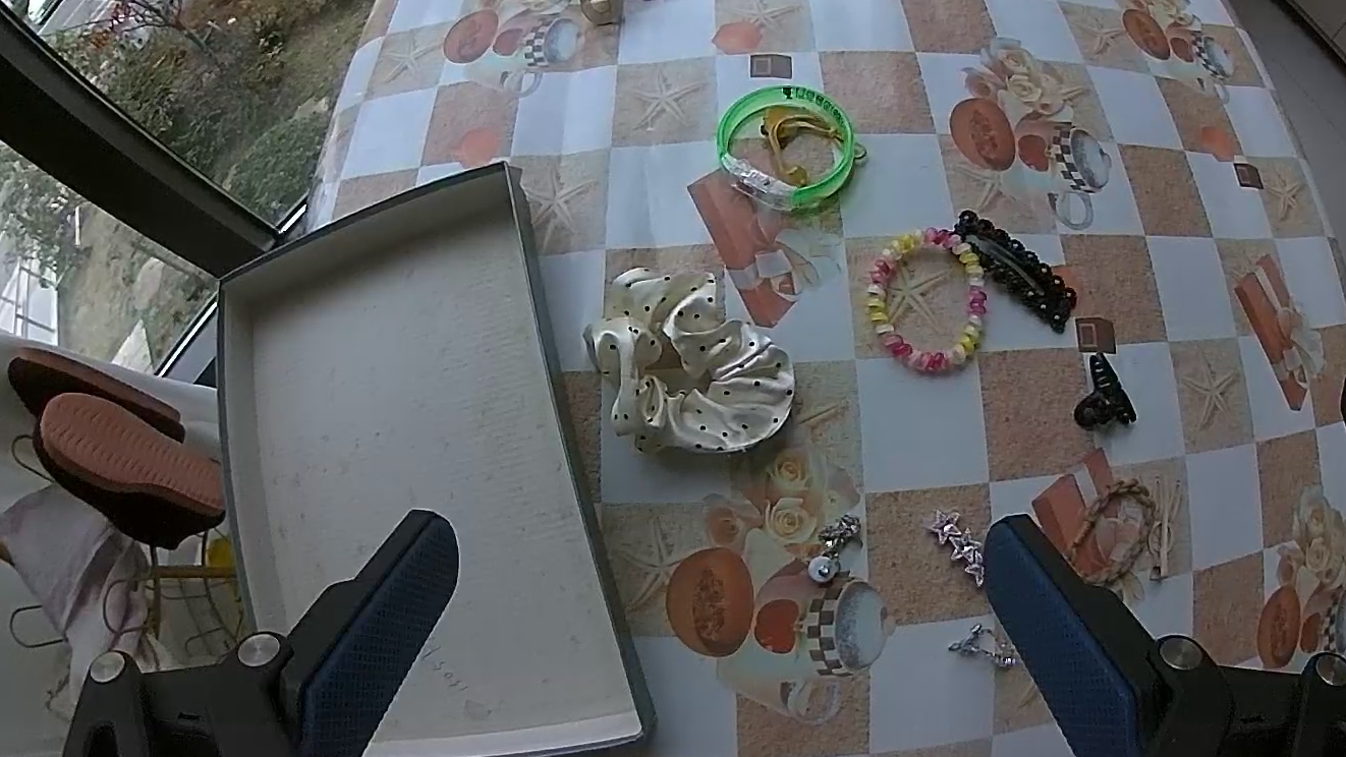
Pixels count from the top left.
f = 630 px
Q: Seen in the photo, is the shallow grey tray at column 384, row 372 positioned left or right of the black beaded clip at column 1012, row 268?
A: left
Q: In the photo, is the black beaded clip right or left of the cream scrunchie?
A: right
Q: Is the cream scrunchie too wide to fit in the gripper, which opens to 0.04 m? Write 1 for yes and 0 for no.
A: 1
